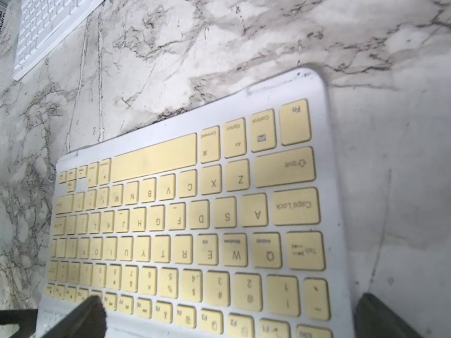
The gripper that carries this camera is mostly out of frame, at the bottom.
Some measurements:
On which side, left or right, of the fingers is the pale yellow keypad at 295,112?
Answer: right
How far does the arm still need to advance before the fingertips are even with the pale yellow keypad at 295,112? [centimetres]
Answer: 5.6
